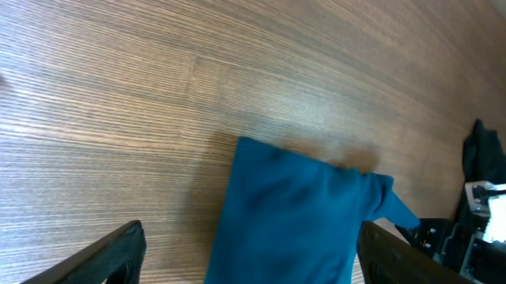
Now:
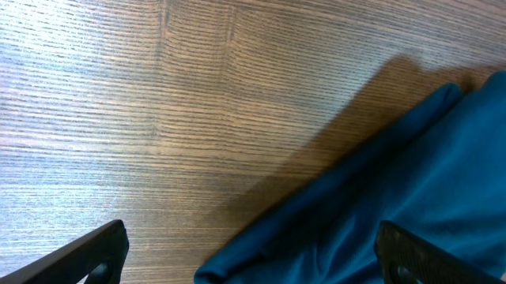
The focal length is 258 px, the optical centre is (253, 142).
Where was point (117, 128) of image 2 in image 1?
[157, 132]
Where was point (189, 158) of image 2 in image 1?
[198, 153]
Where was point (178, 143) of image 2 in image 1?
[192, 143]
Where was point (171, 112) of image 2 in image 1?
[190, 123]
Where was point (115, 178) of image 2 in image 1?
[151, 166]
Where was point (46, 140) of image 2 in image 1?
[112, 138]
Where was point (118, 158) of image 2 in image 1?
[155, 152]
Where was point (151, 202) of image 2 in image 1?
[171, 183]
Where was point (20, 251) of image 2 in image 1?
[74, 222]
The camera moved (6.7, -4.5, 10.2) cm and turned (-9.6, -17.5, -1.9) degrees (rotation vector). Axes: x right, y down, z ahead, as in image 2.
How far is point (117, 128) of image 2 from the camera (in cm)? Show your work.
In image 1: (157, 132)
Lens distortion: small
Corrected for the turn = (157, 132) rotated by (9.6, 17.5, 1.9) degrees = (240, 88)
Shift in x = 240 - 117 = 123 px
Pixels from centre = 240 - 253 = -13 px
Depth = (focal length * move right - pixels from centre * move ahead) / shift = (258 * 6.7 - (-13) * 10.2) / 123 = (1728.6 - (-132.6)) / 123 = 1861.2 / 123 = 15.1 cm
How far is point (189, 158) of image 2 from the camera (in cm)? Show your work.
In image 1: (198, 153)
Lens distortion: small
Corrected for the turn = (198, 153) rotated by (9.6, 17.5, 1.9) degrees = (278, 109)
Shift in x = 278 - 189 = 89 px
Pixels from centre = 278 - 253 = 25 px
Depth = (focal length * move right - pixels from centre * move ahead) / shift = (258 * 6.7 - 25 * 10.2) / 89 = (1728.6 - 255) / 89 = 1473.6 / 89 = 16.6 cm
